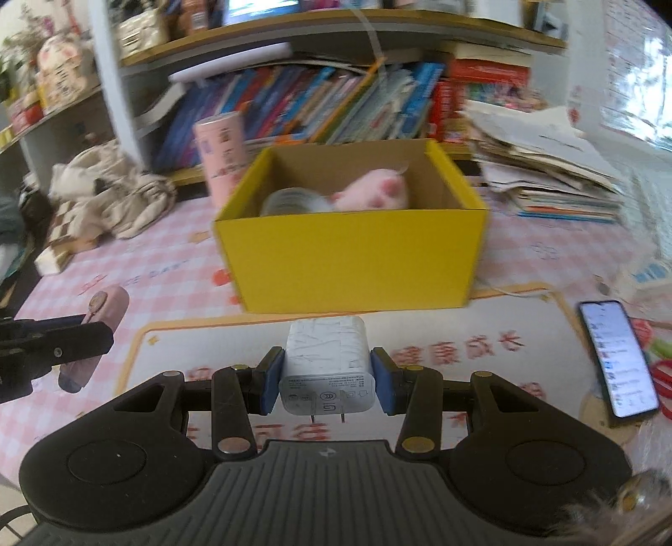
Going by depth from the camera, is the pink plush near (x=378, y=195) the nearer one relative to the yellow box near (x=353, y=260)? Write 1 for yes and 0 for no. 0
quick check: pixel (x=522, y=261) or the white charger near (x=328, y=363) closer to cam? The white charger near (x=328, y=363).
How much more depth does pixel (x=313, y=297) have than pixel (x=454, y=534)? Approx. 28.4 centimeters.
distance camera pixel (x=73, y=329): Approx. 12.4 centimeters.
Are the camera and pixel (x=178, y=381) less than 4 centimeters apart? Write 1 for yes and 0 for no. 0
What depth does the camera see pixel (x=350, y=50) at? Approx. 55.4 centimeters.
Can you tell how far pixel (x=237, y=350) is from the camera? Approx. 30.5 centimeters.
